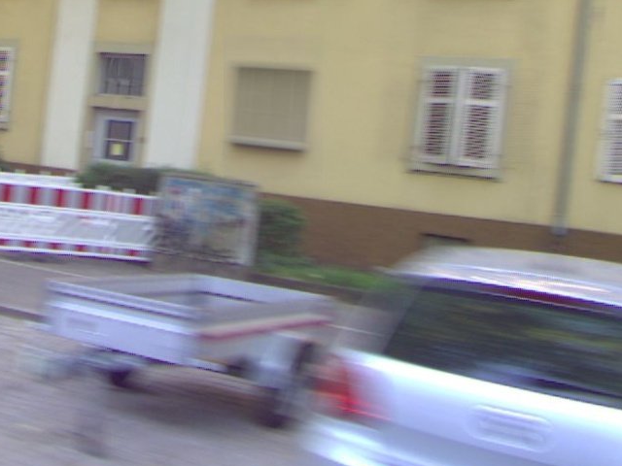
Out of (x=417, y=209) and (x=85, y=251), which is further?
(x=417, y=209)

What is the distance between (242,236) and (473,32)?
5.87m

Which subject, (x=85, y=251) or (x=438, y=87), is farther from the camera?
(x=438, y=87)

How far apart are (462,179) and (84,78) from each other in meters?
7.71

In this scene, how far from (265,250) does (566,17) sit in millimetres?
5976

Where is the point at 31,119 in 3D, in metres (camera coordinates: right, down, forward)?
(-5.93, -2.31, 19.81)

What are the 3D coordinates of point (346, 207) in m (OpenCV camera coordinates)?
(0.57, -0.45, 17.59)

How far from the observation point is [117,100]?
18981 millimetres

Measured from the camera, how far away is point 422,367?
3.93 m

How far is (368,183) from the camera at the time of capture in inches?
690

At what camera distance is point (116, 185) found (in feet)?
47.6

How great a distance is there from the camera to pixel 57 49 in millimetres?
19477

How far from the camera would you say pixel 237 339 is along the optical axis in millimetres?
6173

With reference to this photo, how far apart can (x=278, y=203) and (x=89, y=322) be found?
10.2m

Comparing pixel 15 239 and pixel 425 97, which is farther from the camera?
pixel 425 97

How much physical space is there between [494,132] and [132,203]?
630 cm

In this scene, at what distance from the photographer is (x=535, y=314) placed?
4.01m

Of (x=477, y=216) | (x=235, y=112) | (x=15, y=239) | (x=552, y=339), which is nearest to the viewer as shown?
(x=552, y=339)

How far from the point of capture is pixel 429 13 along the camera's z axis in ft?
56.5

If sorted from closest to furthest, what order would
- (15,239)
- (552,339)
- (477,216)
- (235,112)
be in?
(552,339)
(15,239)
(477,216)
(235,112)

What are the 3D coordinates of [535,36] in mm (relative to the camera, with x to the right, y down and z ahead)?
(3518, -3094, 16659)

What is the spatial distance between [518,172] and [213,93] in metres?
5.65

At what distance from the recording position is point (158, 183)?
48.3 feet
